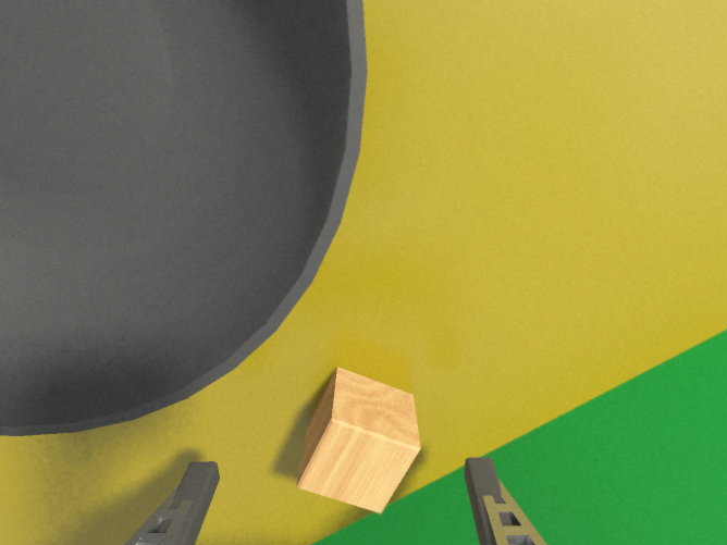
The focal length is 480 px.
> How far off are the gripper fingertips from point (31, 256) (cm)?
The gap between the jaw tips and point (31, 256) is about 11.4 cm.
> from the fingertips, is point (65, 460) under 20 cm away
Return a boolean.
true
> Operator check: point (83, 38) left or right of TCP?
With the gripper as reference, point (83, 38) sits to the left.
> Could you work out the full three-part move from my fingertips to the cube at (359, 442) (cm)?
The TCP reaches the cube at (359, 442) after a tool-frame translation of 0.5 cm right, 0.9 cm up and 0.1 cm forward.
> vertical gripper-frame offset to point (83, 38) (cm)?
The TCP, moving up or down in the tool frame to center on point (83, 38), needs to go 12.2 cm up.
